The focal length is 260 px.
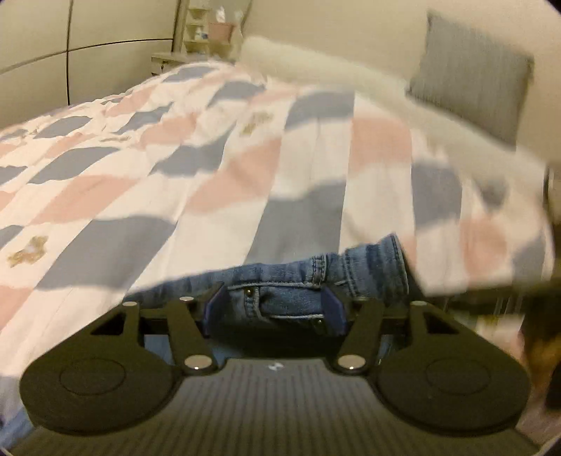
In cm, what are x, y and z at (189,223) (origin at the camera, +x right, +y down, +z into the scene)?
(-12.6, -0.3, 34.7)

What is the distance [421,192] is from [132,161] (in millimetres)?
531

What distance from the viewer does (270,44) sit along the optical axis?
3.437 feet

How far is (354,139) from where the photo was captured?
0.43 m

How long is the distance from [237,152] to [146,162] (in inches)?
7.12

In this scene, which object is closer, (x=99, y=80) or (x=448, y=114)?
(x=448, y=114)

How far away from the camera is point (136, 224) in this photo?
12.70 inches

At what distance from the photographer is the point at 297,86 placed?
0.60 metres

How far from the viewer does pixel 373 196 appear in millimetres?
383

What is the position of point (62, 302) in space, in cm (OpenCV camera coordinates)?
(-24.6, 8.7, 20.7)

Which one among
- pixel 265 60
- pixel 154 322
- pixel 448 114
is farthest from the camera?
pixel 265 60

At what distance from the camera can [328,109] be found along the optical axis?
1.536ft

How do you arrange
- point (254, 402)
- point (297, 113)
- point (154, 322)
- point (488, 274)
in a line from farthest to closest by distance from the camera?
point (297, 113) > point (488, 274) > point (154, 322) > point (254, 402)

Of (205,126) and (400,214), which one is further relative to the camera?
(205,126)

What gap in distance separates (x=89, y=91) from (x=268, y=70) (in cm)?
131.7

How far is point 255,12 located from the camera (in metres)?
1.07

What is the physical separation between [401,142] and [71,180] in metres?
0.62

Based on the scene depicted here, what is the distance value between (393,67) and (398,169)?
0.68 meters

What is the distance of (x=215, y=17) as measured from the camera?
124.9cm

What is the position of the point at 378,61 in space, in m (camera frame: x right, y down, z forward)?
(0.380, -0.637, 0.819)

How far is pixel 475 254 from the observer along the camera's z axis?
349 millimetres

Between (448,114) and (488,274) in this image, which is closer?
(488,274)

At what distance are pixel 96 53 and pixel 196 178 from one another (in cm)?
167.4
